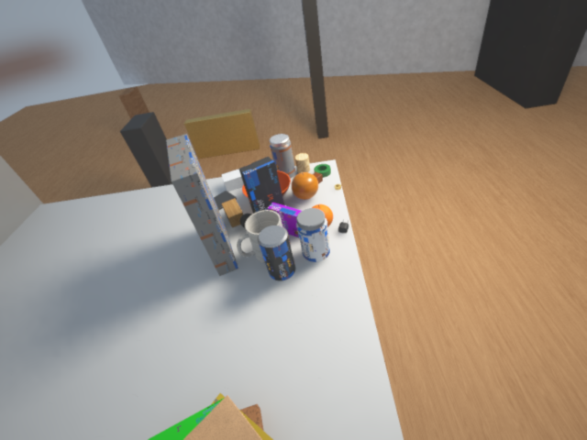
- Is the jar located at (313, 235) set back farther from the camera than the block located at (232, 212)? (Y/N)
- N.
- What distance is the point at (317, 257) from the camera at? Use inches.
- Roughly 28.2 inches.
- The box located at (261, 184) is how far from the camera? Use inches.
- I'd say 30.9 inches.
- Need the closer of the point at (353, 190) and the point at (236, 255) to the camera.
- The point at (236, 255) sits closer.
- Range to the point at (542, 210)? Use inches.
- About 62.9 inches from the camera.
